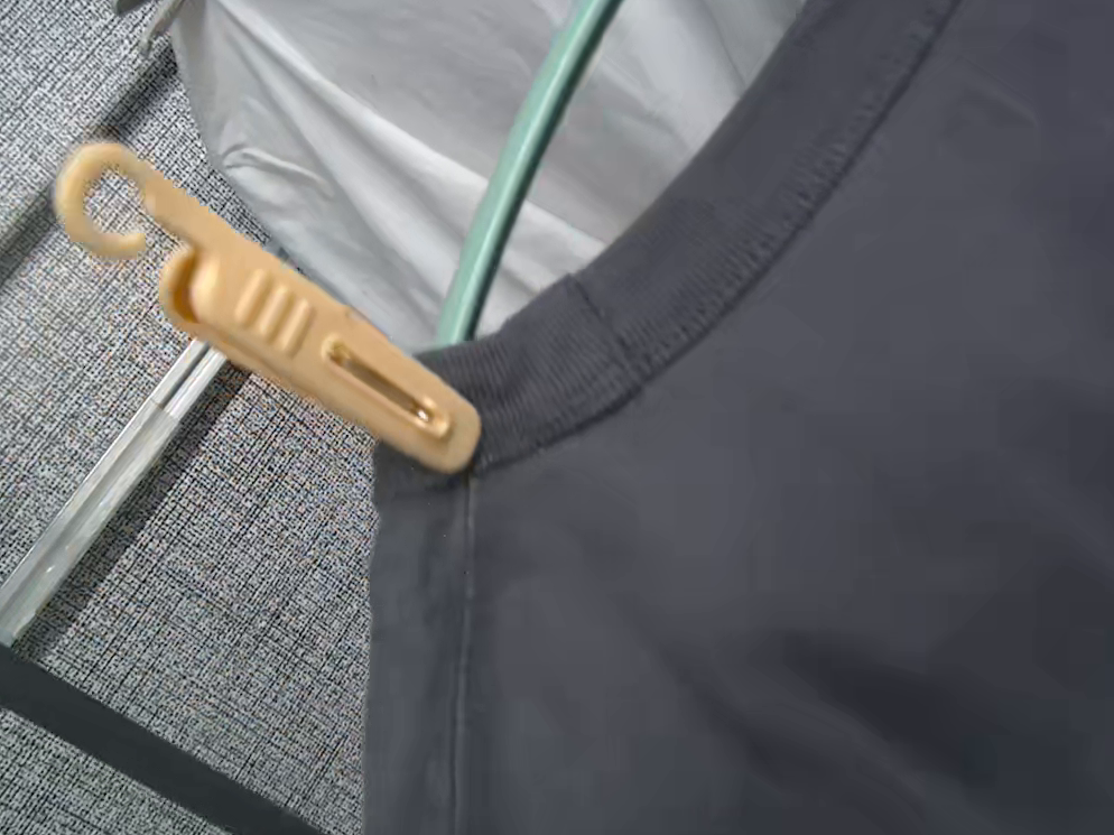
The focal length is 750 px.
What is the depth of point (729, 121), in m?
0.118
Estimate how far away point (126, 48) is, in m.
0.598
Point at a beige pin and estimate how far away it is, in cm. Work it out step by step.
Location: (315, 348)
Edge pixels: (231, 361), (296, 271)
Size in the image = sqrt((296 - 231)^2 + (361 - 271)^2) = 111 px
Physical size ≈ 1.3 cm
Depth = focal length * physical size / size in the image = 750 * 1.3 / 111 = 8.8 cm
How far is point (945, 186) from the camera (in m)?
0.109
